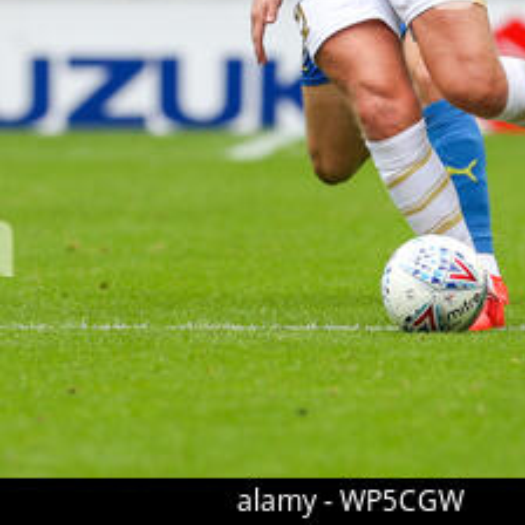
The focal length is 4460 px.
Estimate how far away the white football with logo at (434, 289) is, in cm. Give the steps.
Opposite edges: (380, 285), (487, 285)
True span ≈ 26.3 cm
Apparent span = 487 − 380 = 107 px
Distance from the camera = focal length × true span / apparent span = 4460 × 26.3 / 107 = 1096.2 cm
